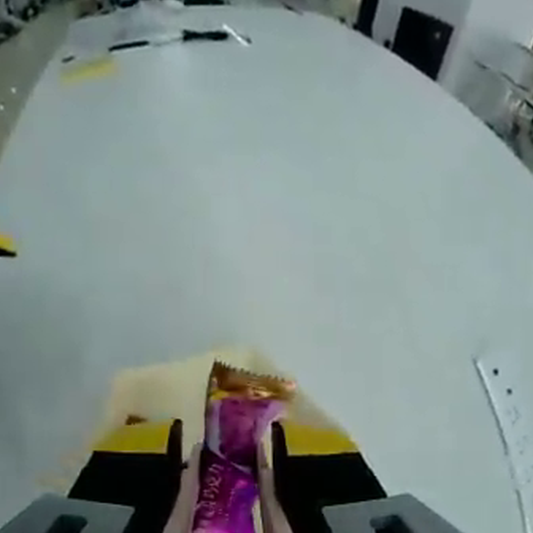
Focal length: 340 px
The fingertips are 15.9 cm off the table.
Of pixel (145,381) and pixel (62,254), pixel (62,254) is lower.
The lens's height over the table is 29.5 cm.
